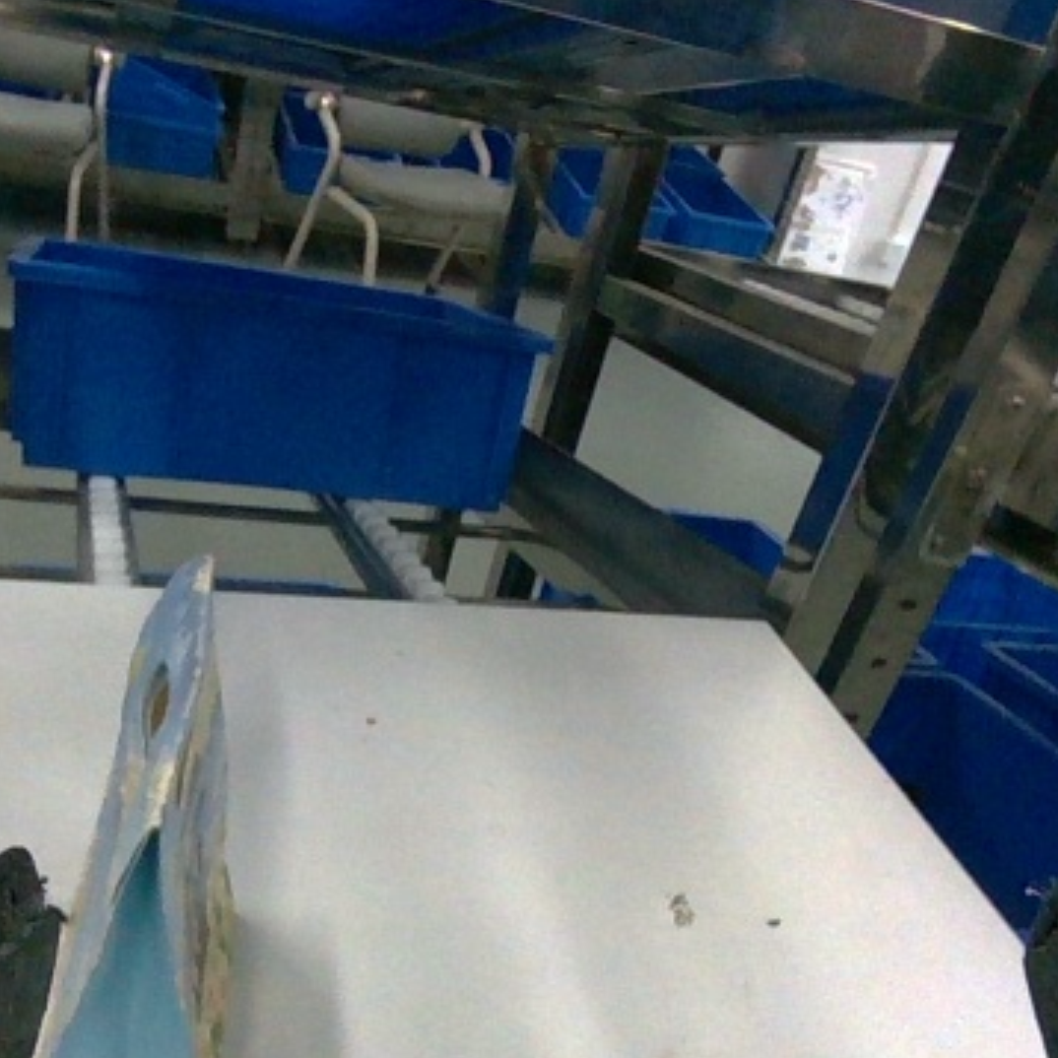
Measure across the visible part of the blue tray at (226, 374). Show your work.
Physical size ≈ 44.8 cm
Edges: (12, 348), (519, 411)
Size in pixels = √((519 - 12)² + (411 - 348)²) = 511 px
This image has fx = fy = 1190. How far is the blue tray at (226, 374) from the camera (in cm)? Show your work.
Distance from the camera = focal length · physical size / size in pixels = 1190 · 44.8 / 511 = 104.3 cm
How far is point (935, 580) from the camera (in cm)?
79.9
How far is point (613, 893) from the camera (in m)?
0.511
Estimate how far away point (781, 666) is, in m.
0.716
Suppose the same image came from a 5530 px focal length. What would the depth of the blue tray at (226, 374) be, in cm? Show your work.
Distance from the camera = focal length · physical size / size in pixels = 5530 · 44.8 / 511 = 484.8 cm
